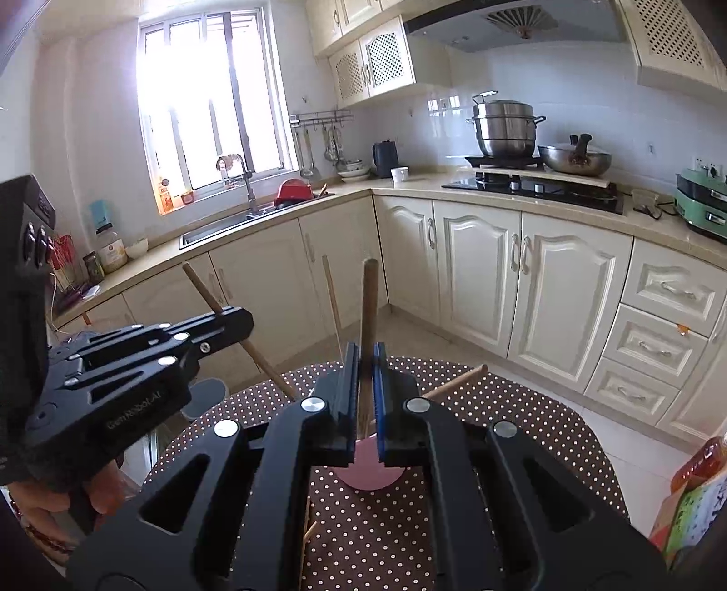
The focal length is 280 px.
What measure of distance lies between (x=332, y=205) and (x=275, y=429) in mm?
1319

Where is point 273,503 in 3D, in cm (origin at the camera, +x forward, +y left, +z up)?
(4.2, 1.9, -4.6)

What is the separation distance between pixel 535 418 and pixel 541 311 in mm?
794

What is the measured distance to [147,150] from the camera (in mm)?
1115

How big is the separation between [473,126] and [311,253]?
1.161 meters

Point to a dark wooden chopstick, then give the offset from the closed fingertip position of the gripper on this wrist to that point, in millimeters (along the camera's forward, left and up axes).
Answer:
(369, 300), offset (-15, 0, 28)

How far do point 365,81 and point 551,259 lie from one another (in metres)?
1.485

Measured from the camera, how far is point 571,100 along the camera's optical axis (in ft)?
2.730

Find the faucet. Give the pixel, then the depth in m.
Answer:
(251,195), 1.451 m

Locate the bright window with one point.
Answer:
[209, 96]

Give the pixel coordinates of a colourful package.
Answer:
(691, 496)

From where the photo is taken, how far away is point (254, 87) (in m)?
1.462

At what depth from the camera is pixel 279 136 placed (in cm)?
166.7

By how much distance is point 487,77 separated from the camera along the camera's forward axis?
3.693 feet

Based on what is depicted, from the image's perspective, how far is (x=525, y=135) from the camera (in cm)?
90.5

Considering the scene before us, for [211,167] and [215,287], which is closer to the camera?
[215,287]

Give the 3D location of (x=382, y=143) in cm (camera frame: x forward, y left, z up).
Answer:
(161.9, -10.5, 85.6)

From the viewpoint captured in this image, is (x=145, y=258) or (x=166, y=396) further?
(x=145, y=258)

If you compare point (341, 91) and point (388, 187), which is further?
point (341, 91)

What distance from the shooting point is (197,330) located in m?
0.124

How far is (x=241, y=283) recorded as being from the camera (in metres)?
1.143
